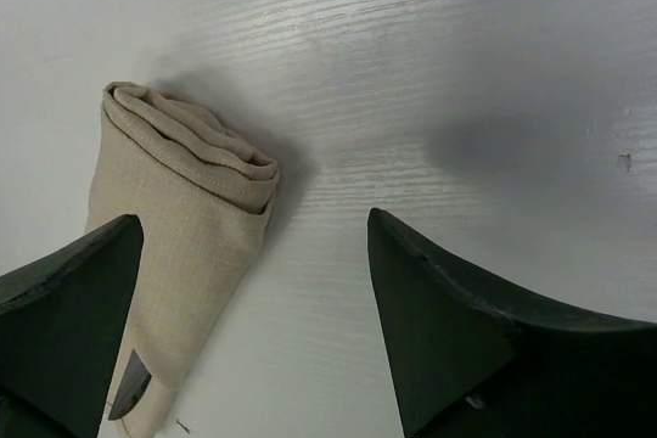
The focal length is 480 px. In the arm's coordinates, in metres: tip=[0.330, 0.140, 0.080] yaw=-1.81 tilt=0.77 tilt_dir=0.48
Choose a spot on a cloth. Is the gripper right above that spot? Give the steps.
Cloth: pixel (198, 185)
Going straight down, the gripper lands at: (330, 172)
Gap right in the picture ≈ -0.041 m
Gap up in the picture ≈ -0.003 m
Picture right, in the arm's axes = (cos(yaw), sin(yaw)) = (cos(-1.81), sin(-1.81)) = (-0.237, -0.972)
Picture up, in the arm's axes = (-sin(yaw), cos(yaw)) = (0.972, -0.237)
Move = gap right × picture right + gap up × picture up = -0.041 × (-0.237, -0.972) + (-0.003) × (0.972, -0.237) = (0.007, 0.041) m
New position = tip + move = (0.330, 0.140) + (0.007, 0.041) = (0.337, 0.181) m
Length of the move = √(0.007² + 0.041²) = 0.042 m
Lined up (within 0.02 m)? 0.042 ≥ 0.02, so no
